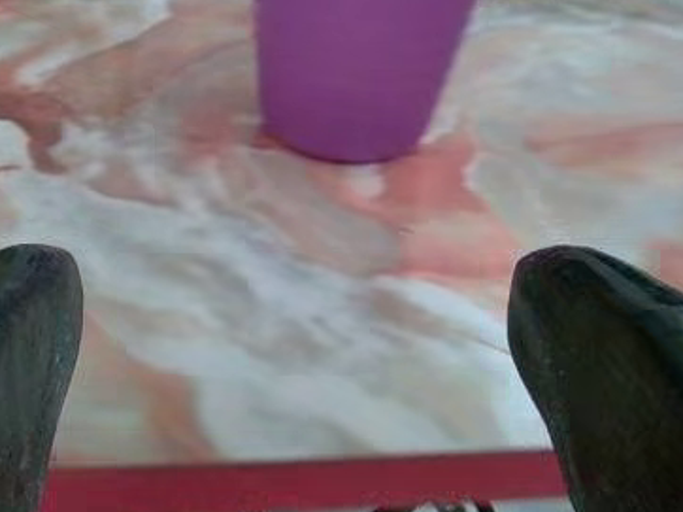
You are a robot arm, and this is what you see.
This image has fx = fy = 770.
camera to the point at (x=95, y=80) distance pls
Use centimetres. 26.2cm.
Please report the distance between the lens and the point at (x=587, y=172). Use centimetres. 25.3cm.
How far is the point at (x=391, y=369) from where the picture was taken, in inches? 6.8in.
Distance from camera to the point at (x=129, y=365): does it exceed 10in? No.
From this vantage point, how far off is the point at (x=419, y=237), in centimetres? 21.4cm.
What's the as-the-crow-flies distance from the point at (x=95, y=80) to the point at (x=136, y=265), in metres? 0.106m.
